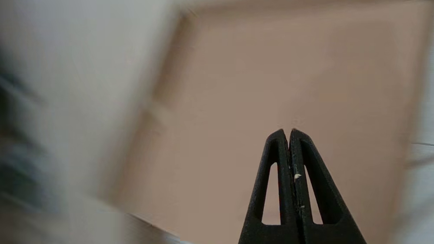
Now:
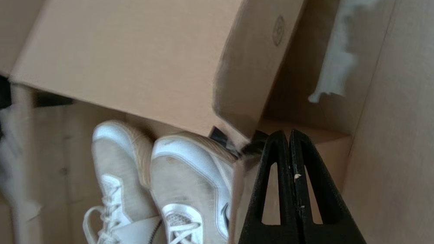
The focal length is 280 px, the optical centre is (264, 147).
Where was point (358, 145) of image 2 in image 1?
hidden
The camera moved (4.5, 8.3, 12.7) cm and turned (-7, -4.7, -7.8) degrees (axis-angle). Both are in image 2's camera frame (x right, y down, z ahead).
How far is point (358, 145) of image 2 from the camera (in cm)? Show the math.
Match in image 1: hidden, so can't triangulate
Depth ≈ 20.2 cm
